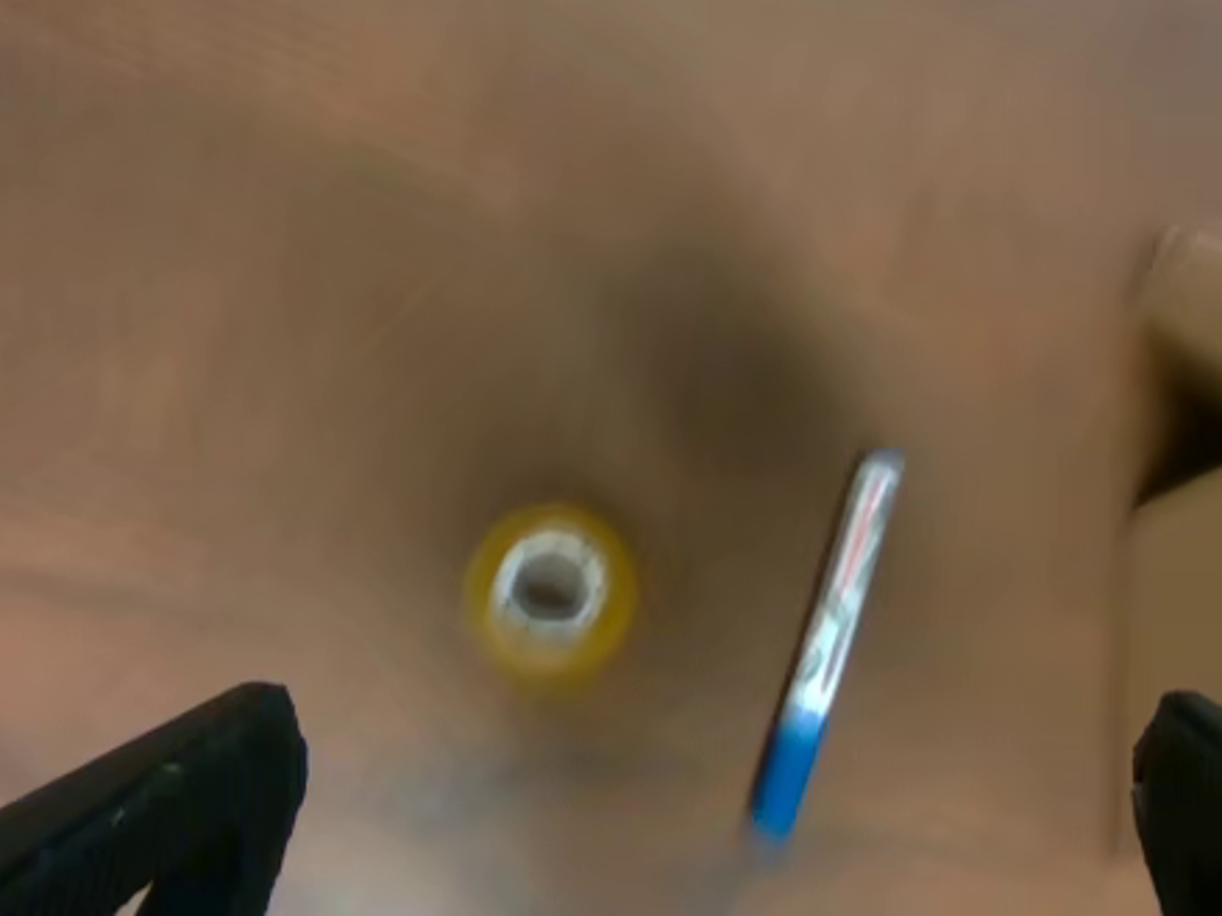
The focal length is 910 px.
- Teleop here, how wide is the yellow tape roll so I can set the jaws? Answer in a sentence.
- My estimate is 5.8 centimeters.
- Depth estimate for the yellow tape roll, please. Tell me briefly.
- Depth: 31.2 centimeters.
